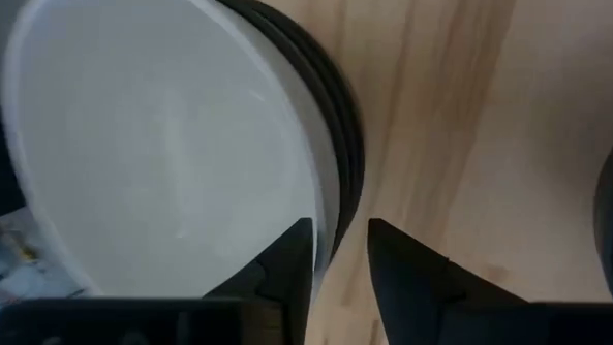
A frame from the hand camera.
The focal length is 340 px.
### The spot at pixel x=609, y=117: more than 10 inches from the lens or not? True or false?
false

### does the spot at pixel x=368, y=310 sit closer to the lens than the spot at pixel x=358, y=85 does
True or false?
false

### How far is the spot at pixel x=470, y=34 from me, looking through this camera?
~7.0 inches

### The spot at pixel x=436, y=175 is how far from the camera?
~8.3 inches

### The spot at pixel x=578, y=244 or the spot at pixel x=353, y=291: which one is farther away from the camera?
the spot at pixel x=353, y=291

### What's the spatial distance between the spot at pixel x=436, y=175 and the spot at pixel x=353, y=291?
~4.7 inches

